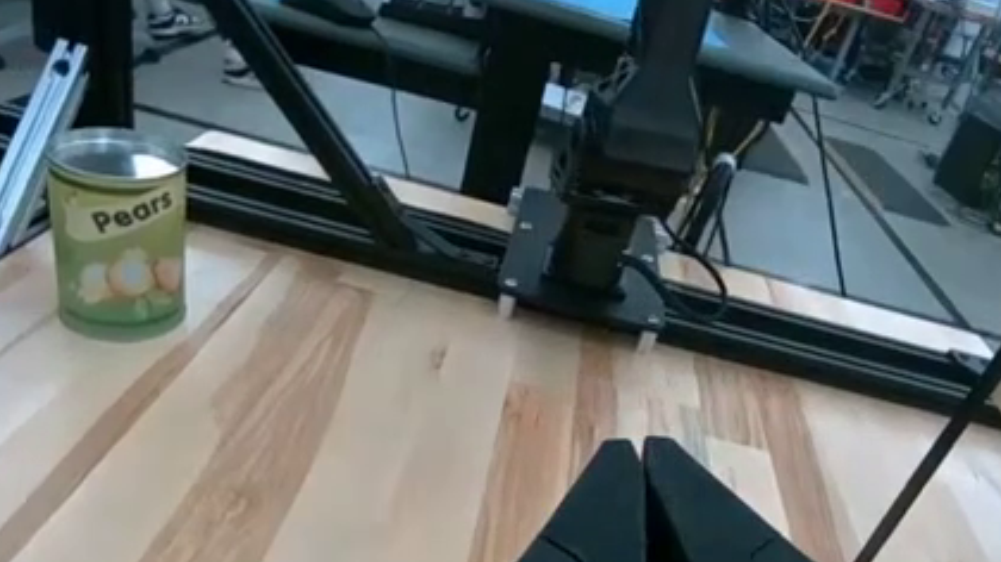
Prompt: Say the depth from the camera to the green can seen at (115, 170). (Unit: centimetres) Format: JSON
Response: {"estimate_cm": 40.3}

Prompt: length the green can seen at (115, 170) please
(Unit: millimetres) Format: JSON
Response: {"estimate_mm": 117}

